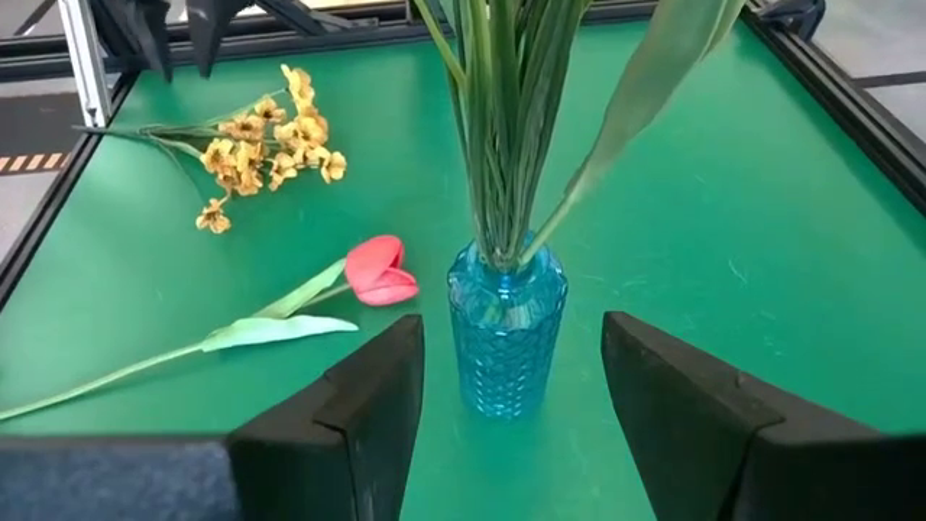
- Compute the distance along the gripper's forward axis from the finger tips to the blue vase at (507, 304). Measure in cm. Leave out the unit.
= 8.2
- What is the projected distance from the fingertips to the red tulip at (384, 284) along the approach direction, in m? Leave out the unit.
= 0.201
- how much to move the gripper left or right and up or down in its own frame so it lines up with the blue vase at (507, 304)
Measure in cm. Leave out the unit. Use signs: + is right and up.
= (0.9, -3.2)
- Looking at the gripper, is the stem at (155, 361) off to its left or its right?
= left
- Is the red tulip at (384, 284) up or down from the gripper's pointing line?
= down
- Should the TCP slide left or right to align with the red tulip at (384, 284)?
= left
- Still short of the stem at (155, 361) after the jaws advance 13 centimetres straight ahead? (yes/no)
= Yes
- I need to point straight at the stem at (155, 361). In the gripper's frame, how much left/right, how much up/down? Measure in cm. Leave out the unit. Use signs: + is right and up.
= (-22.2, -12.4)
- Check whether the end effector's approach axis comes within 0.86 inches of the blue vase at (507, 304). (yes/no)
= No
